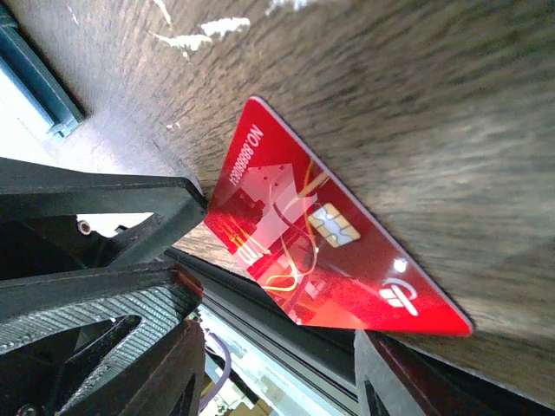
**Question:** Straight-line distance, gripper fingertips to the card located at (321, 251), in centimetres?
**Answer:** 3.5

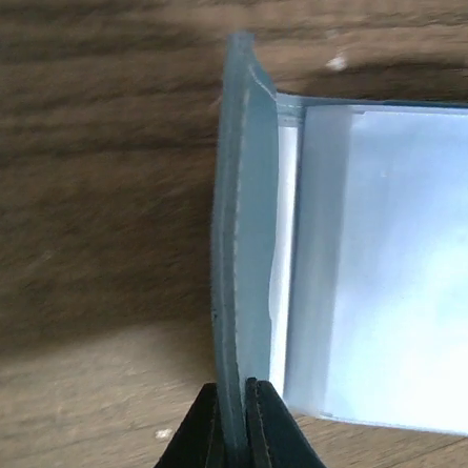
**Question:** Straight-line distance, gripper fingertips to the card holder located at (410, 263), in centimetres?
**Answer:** 6.0

